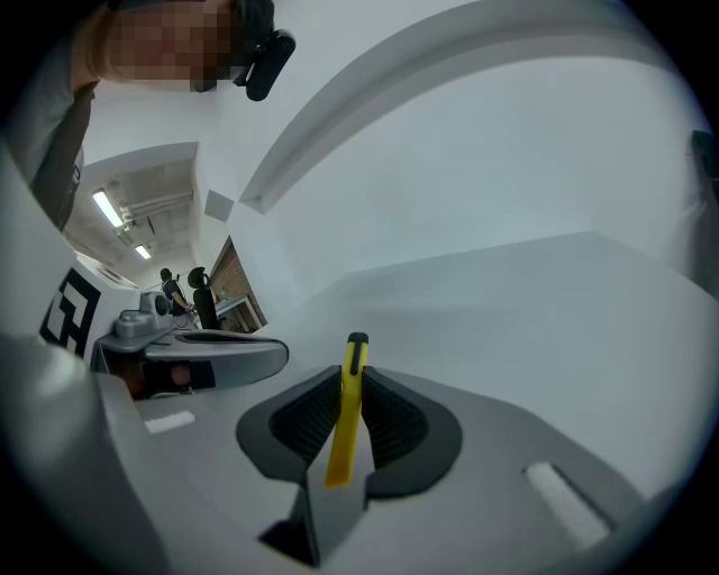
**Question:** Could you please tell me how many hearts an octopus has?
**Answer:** Three hearts.

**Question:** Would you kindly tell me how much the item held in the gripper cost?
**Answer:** Sorry, the photo can't show its price.

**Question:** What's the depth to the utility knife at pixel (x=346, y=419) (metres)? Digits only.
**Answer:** 0.090

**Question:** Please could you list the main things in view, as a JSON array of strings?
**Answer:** ["gripper jaws", "slim handheld item", "person wearing a cap", "person in the background", "ceiling lights", "wall"]

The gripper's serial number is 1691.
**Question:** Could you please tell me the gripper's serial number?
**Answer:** It is 1691.

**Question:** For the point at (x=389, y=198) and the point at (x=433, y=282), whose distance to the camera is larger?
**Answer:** point at (x=389, y=198)

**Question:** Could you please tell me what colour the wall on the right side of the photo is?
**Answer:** The wall is white.

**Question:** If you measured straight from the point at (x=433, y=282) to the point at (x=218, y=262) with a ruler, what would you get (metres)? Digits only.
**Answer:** 3.200

